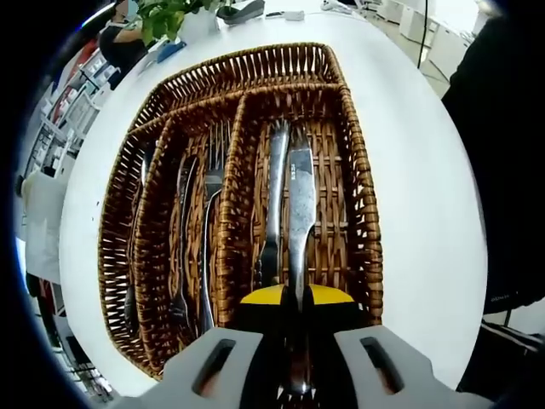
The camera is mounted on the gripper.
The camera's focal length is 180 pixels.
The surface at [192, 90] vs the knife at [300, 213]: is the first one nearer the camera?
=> no
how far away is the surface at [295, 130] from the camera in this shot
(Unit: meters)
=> around 0.155 m
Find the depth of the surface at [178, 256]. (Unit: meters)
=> around 0.139 m
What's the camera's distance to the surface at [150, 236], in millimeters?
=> around 121 mm
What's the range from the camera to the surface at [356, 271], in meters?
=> around 0.112 m
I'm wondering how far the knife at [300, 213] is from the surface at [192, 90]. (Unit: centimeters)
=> around 24.6 cm
